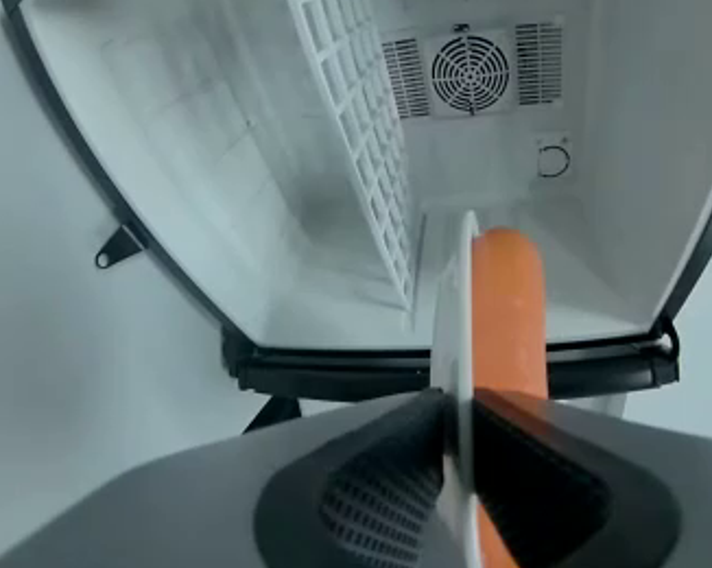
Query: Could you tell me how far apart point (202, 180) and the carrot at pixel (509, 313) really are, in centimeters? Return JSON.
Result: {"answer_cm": 29.2}
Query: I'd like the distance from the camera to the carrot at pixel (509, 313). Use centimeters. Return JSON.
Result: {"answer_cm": 13.3}
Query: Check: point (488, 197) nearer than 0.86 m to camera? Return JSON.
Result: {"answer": true}
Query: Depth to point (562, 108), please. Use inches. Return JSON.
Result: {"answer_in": 10.8}
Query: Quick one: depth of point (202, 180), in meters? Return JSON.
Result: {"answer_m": 0.302}
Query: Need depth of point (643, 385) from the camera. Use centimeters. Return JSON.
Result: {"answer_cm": 22.6}
